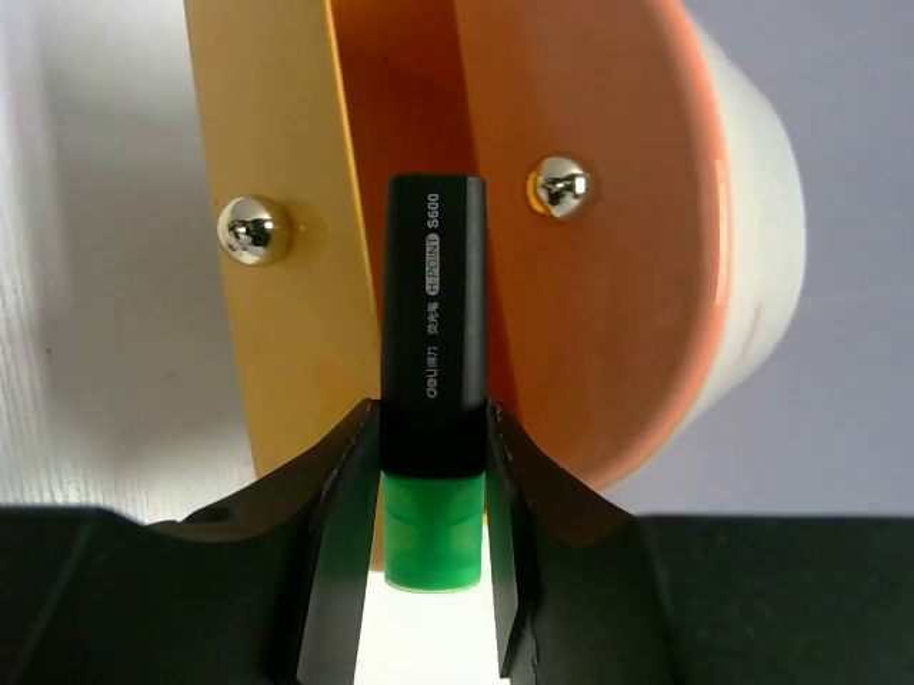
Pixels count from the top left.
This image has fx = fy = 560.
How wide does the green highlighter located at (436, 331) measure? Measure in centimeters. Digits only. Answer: 2.6
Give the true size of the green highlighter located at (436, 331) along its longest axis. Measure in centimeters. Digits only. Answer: 10.2
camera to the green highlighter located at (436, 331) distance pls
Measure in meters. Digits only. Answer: 0.137
